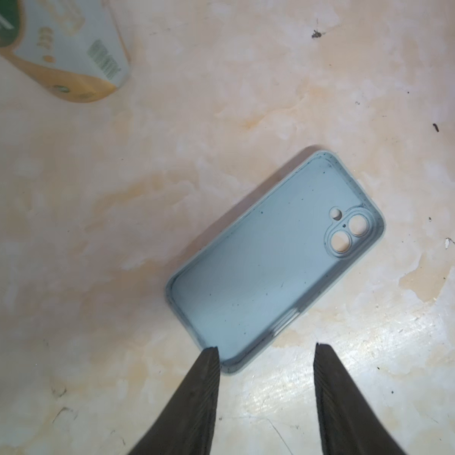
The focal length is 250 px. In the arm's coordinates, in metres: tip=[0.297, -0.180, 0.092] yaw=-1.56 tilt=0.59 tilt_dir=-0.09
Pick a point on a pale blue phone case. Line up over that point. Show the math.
Pale blue phone case: at (272, 271)
Going straight down, the gripper lands at: (255, 310)
Error right in the image ≈ 0.011 m
Error up in the image ≈ 0.024 m
Image right, in the arm's axes = (cos(yaw), sin(yaw)) = (cos(-1.56), sin(-1.56)) = (0.011, -1.000)
Image up, in the arm's axes = (-sin(yaw), cos(yaw)) = (1.000, 0.011)
Move = error right × image right + error up × image up = 0.011 × (0.011, -1.000) + 0.024 × (1.000, 0.011) = (0.024, -0.011) m
New position = tip + move = (0.297, -0.180) + (0.024, -0.011) = (0.321, -0.191) m
Distance to move = √(0.024² + (-0.011)²) = 0.026 m
Already lined up (within 0.02 m)? 0.026 ≥ 0.02, so no
